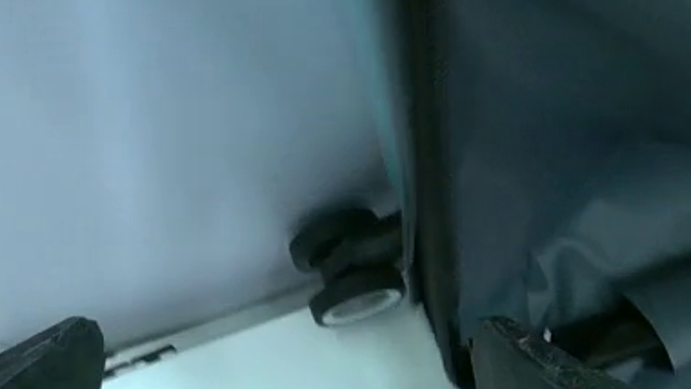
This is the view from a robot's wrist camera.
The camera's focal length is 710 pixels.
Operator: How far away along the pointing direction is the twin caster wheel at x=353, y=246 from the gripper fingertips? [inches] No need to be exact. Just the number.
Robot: 6
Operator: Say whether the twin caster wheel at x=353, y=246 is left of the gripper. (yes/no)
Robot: No.
